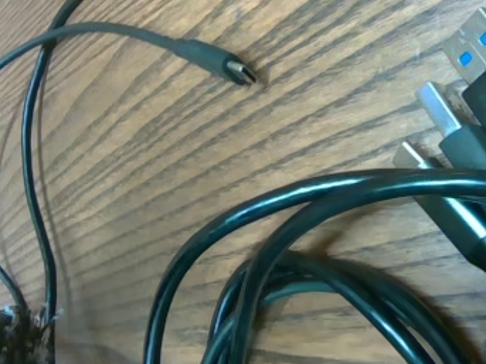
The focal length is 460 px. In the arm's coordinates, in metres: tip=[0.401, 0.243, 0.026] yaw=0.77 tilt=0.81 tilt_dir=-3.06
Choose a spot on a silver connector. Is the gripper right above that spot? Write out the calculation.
Silver connector: at (476, 46)
Where the gripper would land: (349, 301)
Error right in the picture ≈ 0.032 m
Error up in the picture ≈ 0.062 m
Picture right, in the arm's axes = (cos(yaw), sin(yaw)) = (cos(0.77), sin(0.77)) = (0.718, 0.696)
Picture up, in the arm's axes = (-sin(yaw), cos(yaw)) = (-0.696, 0.718)
Move = error right × picture right + error up × picture up = 0.032 × (0.718, 0.696) + 0.062 × (-0.696, 0.718) = (-0.020, 0.067) m
New position = tip + move = (0.401, 0.243) + (-0.020, 0.067) = (0.381, 0.310) m
Length of the move = √((-0.020)² + 0.067²) = 0.070 m
Lined up (within 0.02 m)? 0.070 ≥ 0.02, so no
